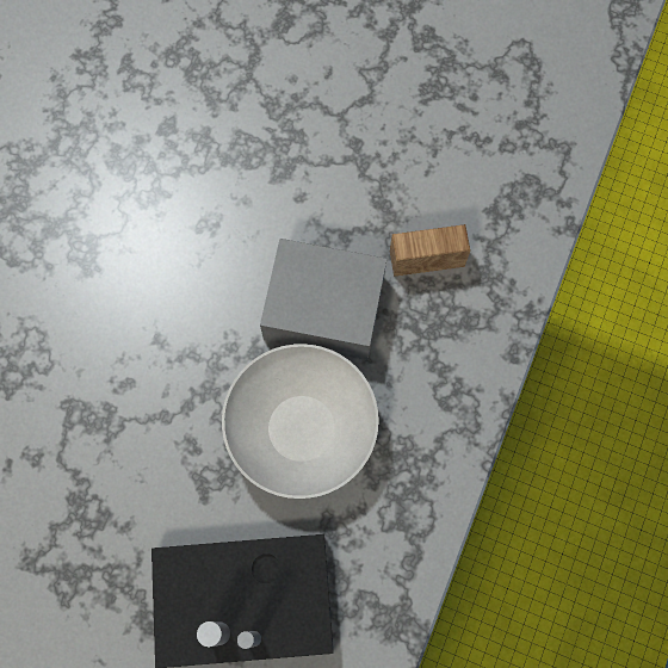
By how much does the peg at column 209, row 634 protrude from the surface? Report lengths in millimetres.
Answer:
55 mm
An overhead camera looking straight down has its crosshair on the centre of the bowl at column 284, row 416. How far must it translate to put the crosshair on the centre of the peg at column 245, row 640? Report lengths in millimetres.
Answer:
141 mm
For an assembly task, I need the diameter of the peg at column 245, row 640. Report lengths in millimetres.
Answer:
9 mm
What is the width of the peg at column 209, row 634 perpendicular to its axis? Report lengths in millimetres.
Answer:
14 mm
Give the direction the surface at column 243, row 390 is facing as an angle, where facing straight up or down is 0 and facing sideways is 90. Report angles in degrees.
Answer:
53 deg
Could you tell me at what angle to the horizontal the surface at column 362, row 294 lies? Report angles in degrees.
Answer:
0 deg
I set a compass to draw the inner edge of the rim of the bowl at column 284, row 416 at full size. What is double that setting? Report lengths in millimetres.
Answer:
99 mm
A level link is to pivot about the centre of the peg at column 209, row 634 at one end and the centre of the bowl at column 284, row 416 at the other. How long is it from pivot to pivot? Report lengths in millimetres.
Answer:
144 mm
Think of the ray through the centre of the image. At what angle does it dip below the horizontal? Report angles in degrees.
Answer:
74 deg
